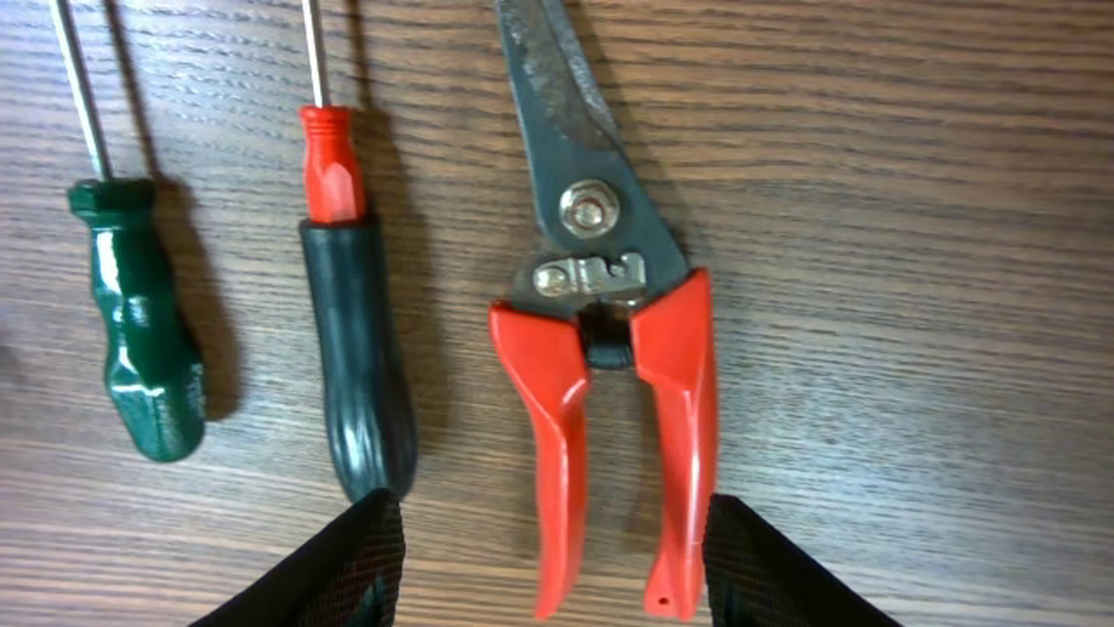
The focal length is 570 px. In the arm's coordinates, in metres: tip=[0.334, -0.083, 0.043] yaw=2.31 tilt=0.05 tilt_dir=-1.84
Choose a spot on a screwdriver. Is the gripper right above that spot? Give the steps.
Screwdriver: pixel (369, 415)
Where the gripper would land: (556, 398)
Gap right in the picture ≈ -0.044 m
Gap up in the picture ≈ -0.004 m
Picture right, in the arm's axes = (cos(yaw), sin(yaw)) = (cos(2.31), sin(2.31)) = (-0.674, 0.739)
Picture up, in the arm's axes = (-sin(yaw), cos(yaw)) = (-0.739, -0.674)
Move = gap right × picture right + gap up × picture up = -0.044 × (-0.674, 0.739) + (-0.004) × (-0.739, -0.674) = (0.033, -0.030) m
New position = tip + move = (0.334, -0.083) + (0.033, -0.030) = (0.367, -0.113) m
Length of the move = √(0.033² + (-0.030)²) = 0.045 m
Lined up (within 0.02 m)? 0.045 ≥ 0.02, so no
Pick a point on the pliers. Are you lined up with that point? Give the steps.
Pliers: pixel (604, 307)
Where the gripper would land: (556, 398)
Gap right in the picture ≈ 0.010 m
Gap up in the picture ≈ 0.020 m
Picture right, in the arm's axes = (cos(yaw), sin(yaw)) = (cos(2.31), sin(2.31)) = (-0.674, 0.739)
Picture up, in the arm's axes = (-sin(yaw), cos(yaw)) = (-0.739, -0.674)
Move = gap right × picture right + gap up × picture up = 0.010 × (-0.674, 0.739) + 0.020 × (-0.739, -0.674) = (-0.022, -0.006) m
New position = tip + move = (0.334, -0.083) + (-0.022, -0.006) = (0.312, -0.089) m
Length of the move = √((-0.022)² + (-0.006)²) = 0.023 m
Lined up (within 0.02 m)? 0.023 ≥ 0.02, so no
